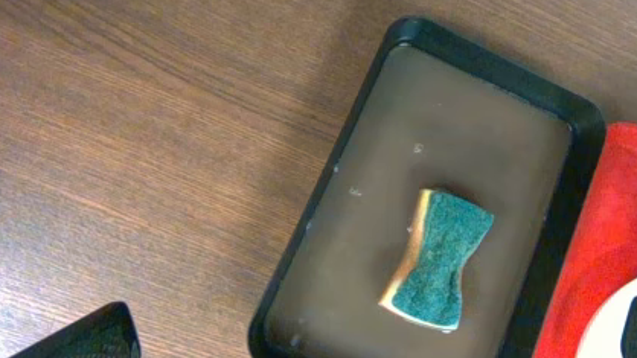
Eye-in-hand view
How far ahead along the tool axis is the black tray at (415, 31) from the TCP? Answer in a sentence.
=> Projected onto the approach axis, the distance from the fingertips to the black tray at (415, 31) comes to 32.3 cm.
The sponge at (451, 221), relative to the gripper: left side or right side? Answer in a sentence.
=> With the gripper as reference, the sponge at (451, 221) sits to the right.
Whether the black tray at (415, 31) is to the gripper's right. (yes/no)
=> yes
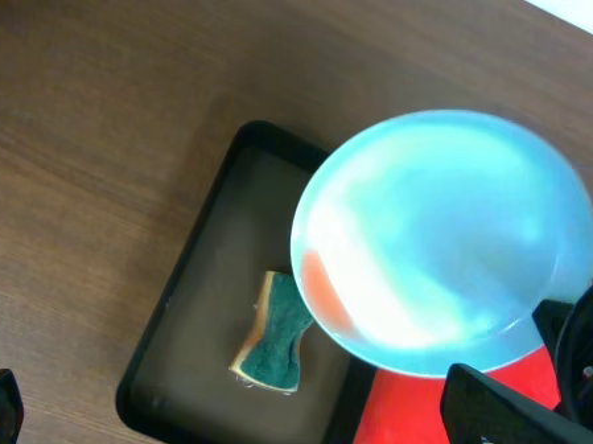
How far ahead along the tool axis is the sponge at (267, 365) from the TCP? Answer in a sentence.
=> Projected onto the approach axis, the distance from the fingertips to the sponge at (267, 365) comes to 19.8 cm.
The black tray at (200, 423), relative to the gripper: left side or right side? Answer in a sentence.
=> With the gripper as reference, the black tray at (200, 423) sits to the left.
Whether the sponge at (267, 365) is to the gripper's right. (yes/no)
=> yes
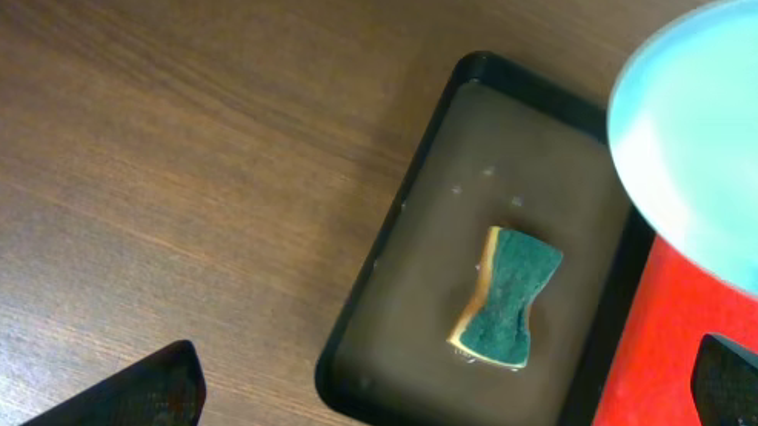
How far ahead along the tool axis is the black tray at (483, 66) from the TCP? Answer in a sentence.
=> Projected onto the approach axis, the distance from the fingertips to the black tray at (483, 66) comes to 32.4 cm.
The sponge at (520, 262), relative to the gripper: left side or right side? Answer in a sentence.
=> With the gripper as reference, the sponge at (520, 262) sits to the right.
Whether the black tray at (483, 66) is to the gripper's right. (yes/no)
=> yes
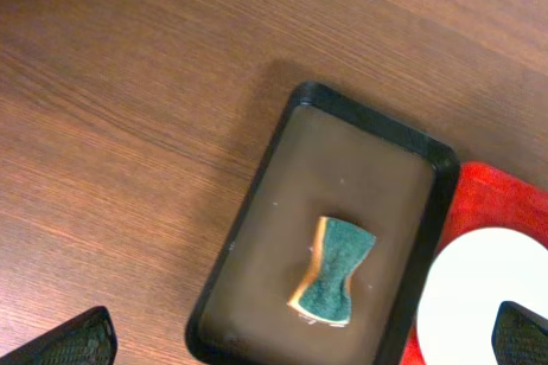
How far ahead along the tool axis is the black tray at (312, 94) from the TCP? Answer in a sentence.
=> Projected onto the approach axis, the distance from the fingertips to the black tray at (312, 94) comes to 32.4 cm.
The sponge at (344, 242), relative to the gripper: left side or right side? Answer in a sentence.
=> With the gripper as reference, the sponge at (344, 242) sits to the right.
